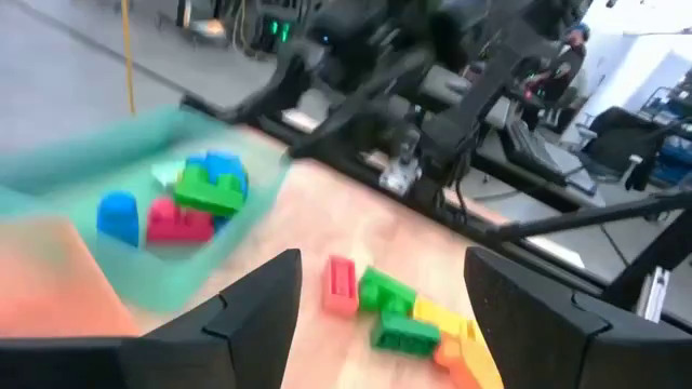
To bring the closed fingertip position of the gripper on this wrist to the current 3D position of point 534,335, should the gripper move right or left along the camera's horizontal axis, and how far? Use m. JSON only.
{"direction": "right", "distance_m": 0.029}

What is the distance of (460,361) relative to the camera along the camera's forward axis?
34.0cm

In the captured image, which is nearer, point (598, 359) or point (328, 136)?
point (598, 359)

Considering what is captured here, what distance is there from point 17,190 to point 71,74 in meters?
2.594

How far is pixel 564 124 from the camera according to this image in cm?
386.1

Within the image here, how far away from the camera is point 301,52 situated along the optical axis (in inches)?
13.49

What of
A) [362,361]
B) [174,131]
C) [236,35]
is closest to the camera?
[362,361]

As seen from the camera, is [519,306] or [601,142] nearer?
[519,306]

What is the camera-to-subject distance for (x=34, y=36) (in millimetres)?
2502

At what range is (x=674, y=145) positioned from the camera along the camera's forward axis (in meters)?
4.047

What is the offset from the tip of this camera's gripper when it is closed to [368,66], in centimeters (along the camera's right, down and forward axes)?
(0.7, -13.9, 20.9)

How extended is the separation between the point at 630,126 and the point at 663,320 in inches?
142.71

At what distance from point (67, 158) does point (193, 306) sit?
0.198m

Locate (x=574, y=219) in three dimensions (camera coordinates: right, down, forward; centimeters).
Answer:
(35.3, 3.4, 54.3)

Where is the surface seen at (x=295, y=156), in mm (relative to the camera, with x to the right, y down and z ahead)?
(-45, -35, 296)

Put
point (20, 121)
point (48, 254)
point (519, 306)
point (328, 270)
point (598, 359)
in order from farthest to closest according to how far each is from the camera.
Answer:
point (20, 121)
point (328, 270)
point (48, 254)
point (519, 306)
point (598, 359)

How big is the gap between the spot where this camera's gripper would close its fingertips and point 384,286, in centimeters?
28.0

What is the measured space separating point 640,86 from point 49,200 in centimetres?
531.2

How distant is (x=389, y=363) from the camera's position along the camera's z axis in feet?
1.110

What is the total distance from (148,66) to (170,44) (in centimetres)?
79.0

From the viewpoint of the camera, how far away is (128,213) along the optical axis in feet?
0.997

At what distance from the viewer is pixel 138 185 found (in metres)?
0.414

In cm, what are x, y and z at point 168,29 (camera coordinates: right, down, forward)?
(-197.8, -184.5, 380.0)

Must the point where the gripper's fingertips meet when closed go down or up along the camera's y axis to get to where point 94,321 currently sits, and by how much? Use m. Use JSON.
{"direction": "down", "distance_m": 0.066}

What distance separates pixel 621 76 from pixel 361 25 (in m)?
5.022

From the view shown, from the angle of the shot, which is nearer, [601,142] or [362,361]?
[362,361]

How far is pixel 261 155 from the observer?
47.7 centimetres
